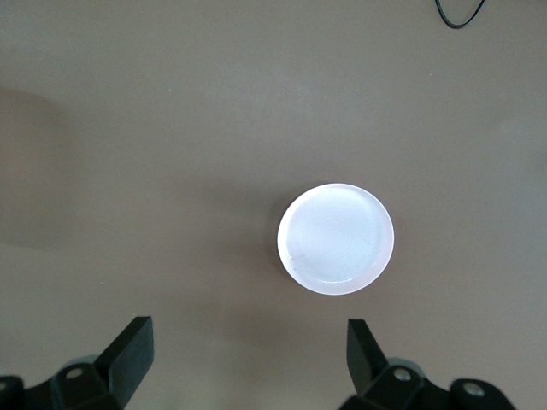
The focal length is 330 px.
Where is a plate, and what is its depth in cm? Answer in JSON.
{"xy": [335, 235], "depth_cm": 53.9}
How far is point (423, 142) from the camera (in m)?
0.51
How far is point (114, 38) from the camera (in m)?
0.50
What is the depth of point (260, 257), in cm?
55.4
